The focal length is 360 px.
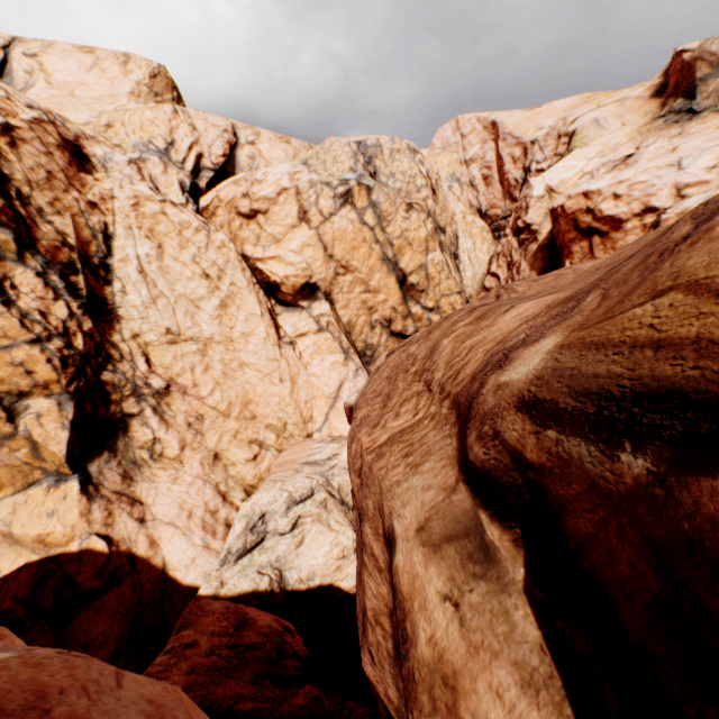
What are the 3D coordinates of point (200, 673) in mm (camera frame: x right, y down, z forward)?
(-4429, 8748, 10016)

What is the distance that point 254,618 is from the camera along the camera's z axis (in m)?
11.8

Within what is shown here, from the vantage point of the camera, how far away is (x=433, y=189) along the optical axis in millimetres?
32969

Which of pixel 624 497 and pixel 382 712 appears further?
pixel 382 712

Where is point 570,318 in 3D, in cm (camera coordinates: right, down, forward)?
(279, -54, 475)

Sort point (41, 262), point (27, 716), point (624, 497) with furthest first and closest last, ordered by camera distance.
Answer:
point (41, 262)
point (27, 716)
point (624, 497)

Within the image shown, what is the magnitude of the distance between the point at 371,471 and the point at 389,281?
24.2 metres

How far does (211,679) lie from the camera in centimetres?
982

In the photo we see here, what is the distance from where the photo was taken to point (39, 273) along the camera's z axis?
48.9ft

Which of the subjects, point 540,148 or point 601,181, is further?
point 540,148

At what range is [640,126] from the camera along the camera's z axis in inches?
1124

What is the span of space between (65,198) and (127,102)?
1548 inches

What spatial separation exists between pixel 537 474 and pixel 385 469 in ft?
9.93

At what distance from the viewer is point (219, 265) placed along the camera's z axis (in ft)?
75.8

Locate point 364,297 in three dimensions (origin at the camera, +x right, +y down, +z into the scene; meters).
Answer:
(0.40, -4.95, 28.53)

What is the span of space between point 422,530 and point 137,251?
2125 centimetres

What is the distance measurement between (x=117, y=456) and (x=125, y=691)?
15953mm

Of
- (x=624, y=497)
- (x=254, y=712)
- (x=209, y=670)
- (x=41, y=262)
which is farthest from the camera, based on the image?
(x=41, y=262)

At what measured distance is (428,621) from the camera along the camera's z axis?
13.0ft

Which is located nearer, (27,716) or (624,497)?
(624,497)

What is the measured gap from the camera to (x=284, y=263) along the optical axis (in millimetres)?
25422

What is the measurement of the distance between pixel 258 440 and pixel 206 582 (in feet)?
26.1

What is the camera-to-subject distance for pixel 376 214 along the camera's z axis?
2781cm
